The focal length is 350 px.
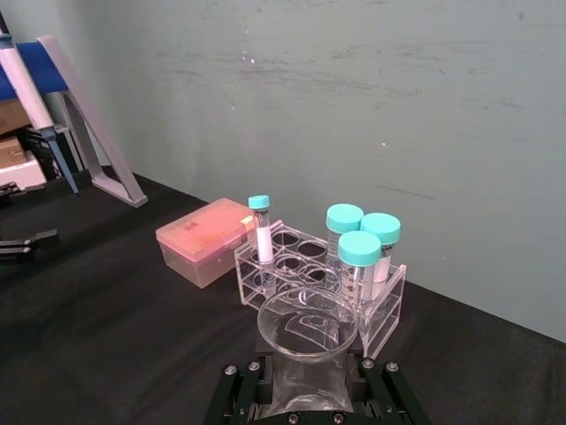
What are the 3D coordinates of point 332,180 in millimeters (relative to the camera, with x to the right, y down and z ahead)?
(112, -73, 773)

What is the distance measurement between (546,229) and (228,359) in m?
0.528

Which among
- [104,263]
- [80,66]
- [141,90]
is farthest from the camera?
[80,66]

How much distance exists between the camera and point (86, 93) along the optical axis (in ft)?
1.798

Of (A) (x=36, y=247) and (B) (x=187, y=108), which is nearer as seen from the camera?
(A) (x=36, y=247)

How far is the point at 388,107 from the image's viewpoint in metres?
0.624

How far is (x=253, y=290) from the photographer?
413mm

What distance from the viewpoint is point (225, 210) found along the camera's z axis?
0.480 meters

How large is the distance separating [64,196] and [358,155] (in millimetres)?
583

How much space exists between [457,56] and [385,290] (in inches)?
16.34

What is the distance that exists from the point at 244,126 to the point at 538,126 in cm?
60.9

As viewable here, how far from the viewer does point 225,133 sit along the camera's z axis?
94.1cm

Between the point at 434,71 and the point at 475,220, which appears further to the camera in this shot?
the point at 475,220

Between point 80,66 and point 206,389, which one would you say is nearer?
point 206,389

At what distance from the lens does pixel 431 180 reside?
0.631 metres

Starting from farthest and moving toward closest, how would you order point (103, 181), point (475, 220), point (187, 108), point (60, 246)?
1. point (187, 108)
2. point (103, 181)
3. point (475, 220)
4. point (60, 246)

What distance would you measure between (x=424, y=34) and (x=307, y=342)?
0.551 metres

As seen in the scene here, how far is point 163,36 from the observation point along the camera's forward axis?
936 millimetres

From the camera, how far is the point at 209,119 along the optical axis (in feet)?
3.147

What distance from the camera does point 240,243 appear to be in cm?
44.3

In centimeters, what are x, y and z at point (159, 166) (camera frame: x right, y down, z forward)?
(-44.2, -17.0, 125.3)

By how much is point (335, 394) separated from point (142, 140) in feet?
4.195

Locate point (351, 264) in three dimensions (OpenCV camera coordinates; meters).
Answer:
(0.054, 0.040, 0.274)
